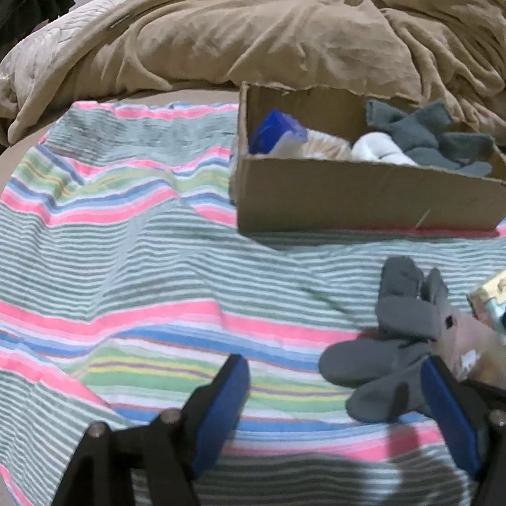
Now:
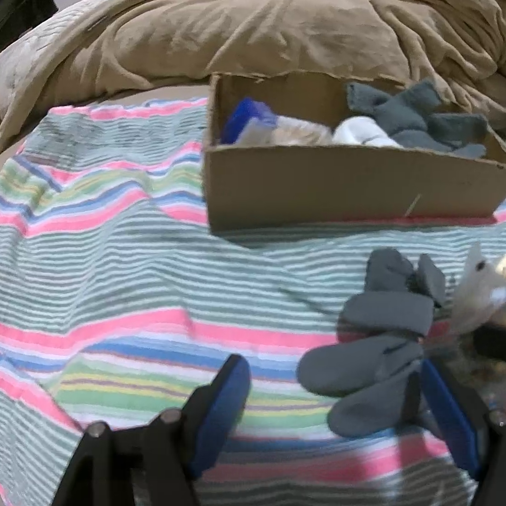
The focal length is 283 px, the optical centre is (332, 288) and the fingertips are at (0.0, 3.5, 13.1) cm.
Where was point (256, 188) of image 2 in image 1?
[286, 196]
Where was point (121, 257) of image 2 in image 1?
[154, 250]
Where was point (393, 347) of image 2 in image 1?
[407, 343]
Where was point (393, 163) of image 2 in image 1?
[408, 179]
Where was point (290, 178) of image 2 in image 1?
[317, 188]
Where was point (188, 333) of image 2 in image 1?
[221, 323]
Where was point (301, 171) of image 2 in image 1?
[328, 183]
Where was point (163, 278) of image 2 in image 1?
[196, 272]
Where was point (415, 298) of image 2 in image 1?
[426, 301]
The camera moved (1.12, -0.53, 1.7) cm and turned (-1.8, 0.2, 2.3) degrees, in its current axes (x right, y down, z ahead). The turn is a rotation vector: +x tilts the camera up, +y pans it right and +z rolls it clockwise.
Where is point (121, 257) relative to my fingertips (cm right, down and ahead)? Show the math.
Same point in image 1: (154, 250)
Lens distortion: too large to triangulate
Depth ≈ 13.0 cm
Right of the camera ≈ -12.3 cm
Down from the camera ≈ -1.8 cm
From the fingertips = (right, down, depth) - fingertips = (-12.3, -1.8, 13.0) - (0.0, 3.5, 13.1) = (-12.3, -5.3, -0.1) cm
Between the fingers? no
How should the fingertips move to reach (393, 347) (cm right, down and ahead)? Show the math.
Same point in image 1: (407, 343)
Lens distortion: small
With the camera's turn undone = (407, 343) rotated by (1.8, -0.2, -2.3) degrees = (407, 331)
Disparity in y = 331 - 347 = -16 px
Pixels from centre = 331 - 288 = 43 px
Depth = (focal length × move down - pixels from centre × move ahead) / disparity = (283 × (-0.53) - 43 × 1.7) / (-16) = (-149.99 - 73.1) / (-16) = -223.09 / (-16) = 13.9 cm
Right of the camera = (x - centre x) × depth / focal length = (393 - 332) × 13.9 / 283 = 3.0 cm
Down from the camera = (y - centre y) × depth / focal length = (347 - 288) × 13.9 / 283 = 2.9 cm
From the fingertips = (right, down, depth) - fingertips = (3.0, 2.9, 13.9) - (0.0, 3.5, 13.1) = (3.0, -0.6, 0.8) cm
Between the fingers? maybe
